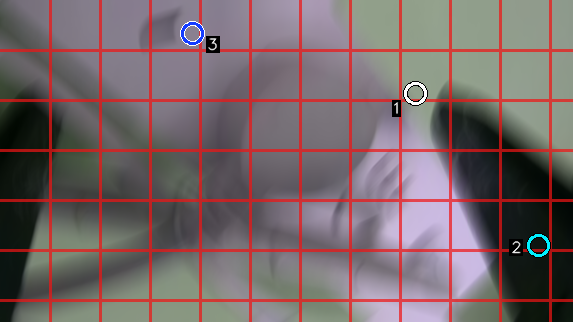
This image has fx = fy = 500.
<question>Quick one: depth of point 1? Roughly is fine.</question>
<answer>I'd estimate 0.17 m.</answer>
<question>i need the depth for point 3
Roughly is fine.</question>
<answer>It's roughly 0.09 m from the lens.</answer>
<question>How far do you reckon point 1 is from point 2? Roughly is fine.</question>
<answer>Best guess: 0.09 m.</answer>
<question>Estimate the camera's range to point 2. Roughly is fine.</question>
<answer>0.09 m.</answer>
